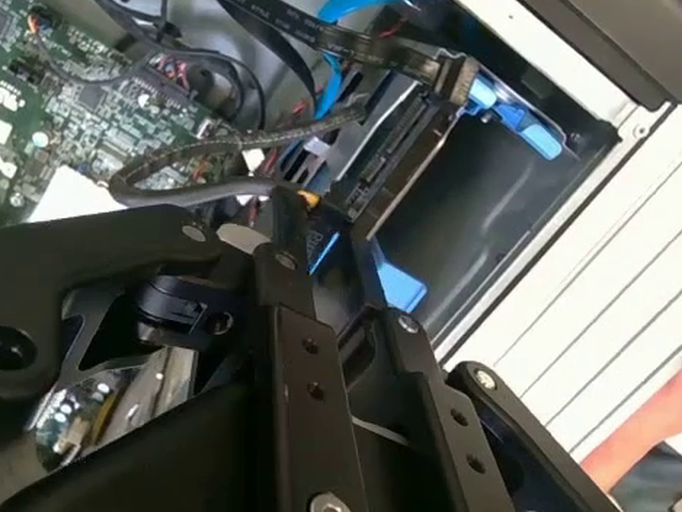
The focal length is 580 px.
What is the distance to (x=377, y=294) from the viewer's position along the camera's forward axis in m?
0.145

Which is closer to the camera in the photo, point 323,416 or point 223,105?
point 323,416

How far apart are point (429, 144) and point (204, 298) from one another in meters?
0.131

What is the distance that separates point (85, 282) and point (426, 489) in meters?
0.059

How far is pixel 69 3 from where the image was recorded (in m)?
0.297

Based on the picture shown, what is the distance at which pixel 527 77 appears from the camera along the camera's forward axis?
198 millimetres

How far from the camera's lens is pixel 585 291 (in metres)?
0.421

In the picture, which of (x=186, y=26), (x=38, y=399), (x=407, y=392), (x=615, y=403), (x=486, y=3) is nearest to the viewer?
(x=38, y=399)

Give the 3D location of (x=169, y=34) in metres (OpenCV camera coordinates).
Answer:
(-0.091, -0.117, 0.299)

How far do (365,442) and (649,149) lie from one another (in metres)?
0.364

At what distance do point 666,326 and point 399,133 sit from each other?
332 millimetres

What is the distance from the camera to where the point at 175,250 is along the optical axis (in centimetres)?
10.1

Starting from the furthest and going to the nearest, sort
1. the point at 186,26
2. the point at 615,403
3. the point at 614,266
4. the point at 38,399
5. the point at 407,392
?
the point at 615,403
the point at 614,266
the point at 186,26
the point at 407,392
the point at 38,399

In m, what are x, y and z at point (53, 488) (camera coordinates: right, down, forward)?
(-0.031, 0.025, 0.059)

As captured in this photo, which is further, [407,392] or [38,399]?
[407,392]

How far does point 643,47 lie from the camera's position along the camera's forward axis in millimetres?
189

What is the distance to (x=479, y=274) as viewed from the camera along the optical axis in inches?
9.32

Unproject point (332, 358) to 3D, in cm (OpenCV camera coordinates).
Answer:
(-0.2, 1.7, 9.5)

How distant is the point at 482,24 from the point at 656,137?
25.5cm

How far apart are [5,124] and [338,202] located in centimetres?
21.3

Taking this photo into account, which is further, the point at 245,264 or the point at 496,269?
the point at 496,269

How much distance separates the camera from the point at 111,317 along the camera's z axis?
0.334 ft

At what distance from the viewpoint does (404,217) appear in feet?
1.044
